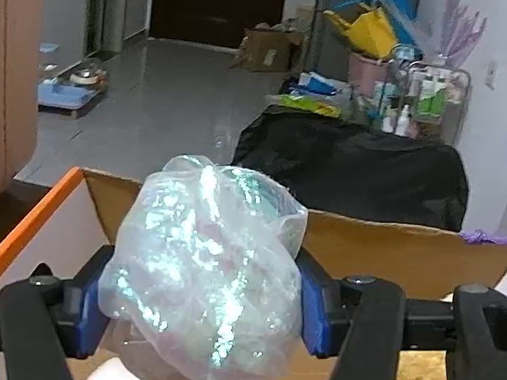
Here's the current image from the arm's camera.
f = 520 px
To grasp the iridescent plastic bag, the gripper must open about 4.4 centimetres.
